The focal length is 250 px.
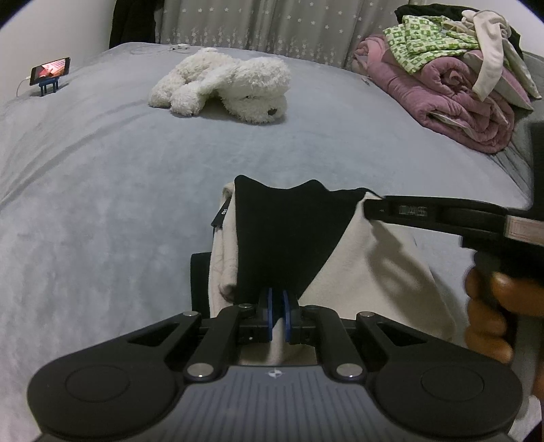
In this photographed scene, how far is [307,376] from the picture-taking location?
0.056m

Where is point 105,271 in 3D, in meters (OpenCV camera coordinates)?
(-0.139, 0.029, 0.174)

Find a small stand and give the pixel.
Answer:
(48, 81)

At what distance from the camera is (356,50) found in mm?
1704

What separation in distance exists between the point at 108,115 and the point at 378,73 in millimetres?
1108

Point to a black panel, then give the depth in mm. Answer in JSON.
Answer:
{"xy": [286, 235], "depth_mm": 176}

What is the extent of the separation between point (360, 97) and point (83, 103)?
79.9 cm

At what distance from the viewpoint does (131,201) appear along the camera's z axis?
231 millimetres

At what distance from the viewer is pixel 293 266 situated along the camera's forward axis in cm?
16.6

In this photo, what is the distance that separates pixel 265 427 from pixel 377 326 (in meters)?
0.055

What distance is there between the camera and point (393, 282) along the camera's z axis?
6.82 inches

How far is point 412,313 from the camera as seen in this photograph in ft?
0.551

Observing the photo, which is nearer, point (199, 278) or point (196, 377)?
point (196, 377)

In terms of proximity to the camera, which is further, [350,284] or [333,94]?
[333,94]

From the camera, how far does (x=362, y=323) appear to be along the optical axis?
8.4 centimetres

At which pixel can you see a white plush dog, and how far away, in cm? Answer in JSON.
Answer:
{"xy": [231, 85], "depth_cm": 35.4}

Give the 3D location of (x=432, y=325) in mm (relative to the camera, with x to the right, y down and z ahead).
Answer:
(128, 73, 166)

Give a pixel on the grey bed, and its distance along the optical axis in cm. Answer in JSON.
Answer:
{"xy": [102, 170], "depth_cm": 25.3}

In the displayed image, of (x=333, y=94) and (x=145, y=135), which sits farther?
(x=333, y=94)

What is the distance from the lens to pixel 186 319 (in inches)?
3.45

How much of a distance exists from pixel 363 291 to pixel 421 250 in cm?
15.7
